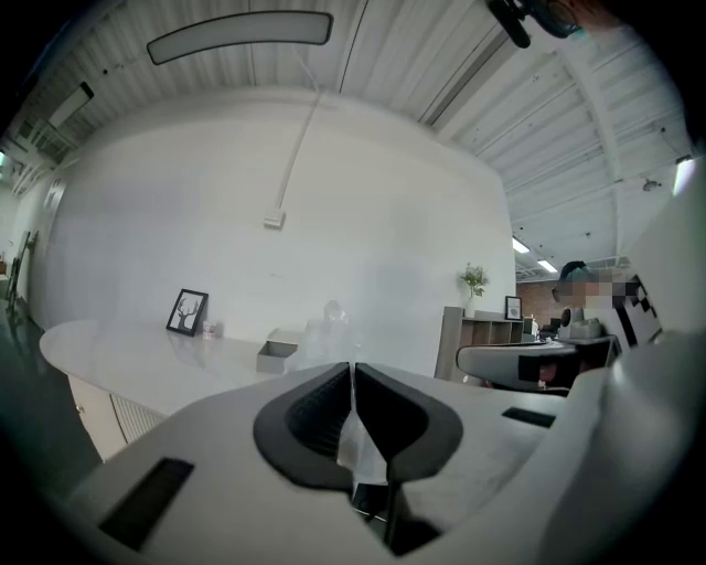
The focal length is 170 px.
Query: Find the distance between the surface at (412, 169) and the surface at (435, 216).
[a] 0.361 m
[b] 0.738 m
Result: a
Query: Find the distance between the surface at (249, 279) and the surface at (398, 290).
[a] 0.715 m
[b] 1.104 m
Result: a
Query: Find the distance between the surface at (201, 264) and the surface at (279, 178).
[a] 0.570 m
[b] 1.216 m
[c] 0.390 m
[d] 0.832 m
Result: a
